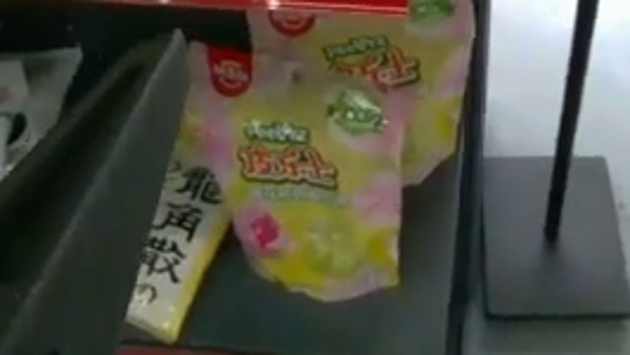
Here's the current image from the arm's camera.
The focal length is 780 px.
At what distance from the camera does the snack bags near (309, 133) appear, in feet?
1.8 feet.
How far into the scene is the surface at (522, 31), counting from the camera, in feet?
4.9 feet.
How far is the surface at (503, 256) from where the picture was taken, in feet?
3.8 feet.
